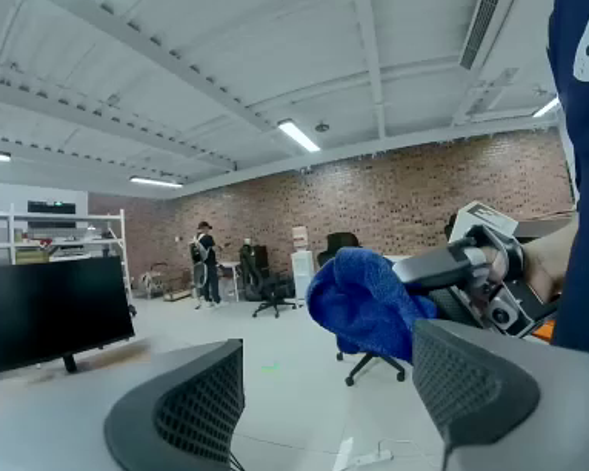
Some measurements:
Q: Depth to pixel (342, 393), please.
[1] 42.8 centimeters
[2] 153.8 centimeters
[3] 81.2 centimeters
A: 2
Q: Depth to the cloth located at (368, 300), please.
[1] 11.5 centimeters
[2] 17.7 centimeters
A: 2
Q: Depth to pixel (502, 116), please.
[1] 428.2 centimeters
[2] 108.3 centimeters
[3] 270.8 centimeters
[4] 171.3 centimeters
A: 3
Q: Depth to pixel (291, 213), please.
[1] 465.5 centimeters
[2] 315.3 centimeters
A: 1
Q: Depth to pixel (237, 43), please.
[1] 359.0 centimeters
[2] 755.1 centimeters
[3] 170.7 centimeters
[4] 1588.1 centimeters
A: 3
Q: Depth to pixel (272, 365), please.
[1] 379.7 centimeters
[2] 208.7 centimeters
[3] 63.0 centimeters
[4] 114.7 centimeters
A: 2
